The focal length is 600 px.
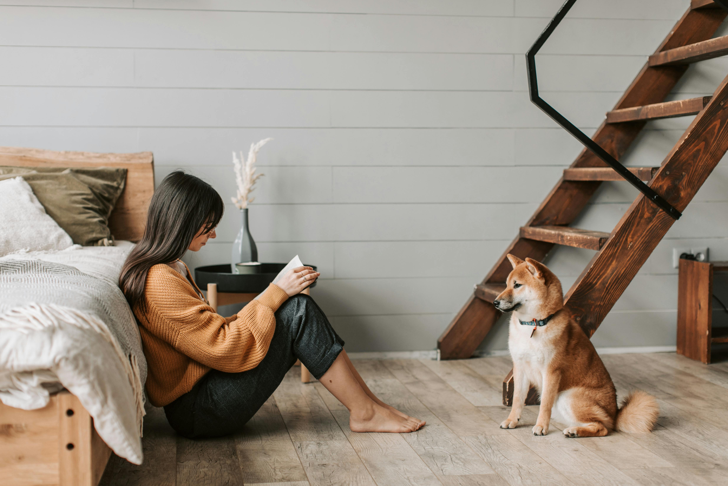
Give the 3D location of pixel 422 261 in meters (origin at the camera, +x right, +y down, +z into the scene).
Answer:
(0.29, 0.09, 2.92)

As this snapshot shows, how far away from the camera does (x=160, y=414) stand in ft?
6.89

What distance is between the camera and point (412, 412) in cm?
211

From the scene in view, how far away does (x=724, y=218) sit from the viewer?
3.05 metres

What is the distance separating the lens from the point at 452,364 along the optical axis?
282 centimetres

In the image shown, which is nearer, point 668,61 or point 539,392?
point 539,392

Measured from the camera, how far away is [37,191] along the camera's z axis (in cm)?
222

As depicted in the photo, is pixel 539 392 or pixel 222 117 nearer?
pixel 539 392

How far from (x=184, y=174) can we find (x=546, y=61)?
2.00 metres

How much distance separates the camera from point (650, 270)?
3.04m

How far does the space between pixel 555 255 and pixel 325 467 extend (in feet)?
5.96

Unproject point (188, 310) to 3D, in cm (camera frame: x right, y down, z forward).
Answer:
(-46, 18, 157)

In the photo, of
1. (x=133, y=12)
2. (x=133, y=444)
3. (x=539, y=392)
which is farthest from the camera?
(x=133, y=12)

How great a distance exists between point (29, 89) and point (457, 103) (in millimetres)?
1930

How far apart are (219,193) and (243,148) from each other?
238 millimetres

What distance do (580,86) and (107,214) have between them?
2.27m

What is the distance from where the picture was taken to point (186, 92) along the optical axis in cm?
270

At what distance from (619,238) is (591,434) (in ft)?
2.46

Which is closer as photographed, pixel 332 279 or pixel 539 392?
pixel 539 392

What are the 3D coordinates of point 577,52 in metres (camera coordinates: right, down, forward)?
(1.05, -0.93, 2.93)

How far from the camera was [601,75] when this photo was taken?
2.95m

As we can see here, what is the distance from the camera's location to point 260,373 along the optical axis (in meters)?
1.69

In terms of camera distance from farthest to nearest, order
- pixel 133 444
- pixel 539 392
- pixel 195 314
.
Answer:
pixel 539 392 > pixel 195 314 > pixel 133 444
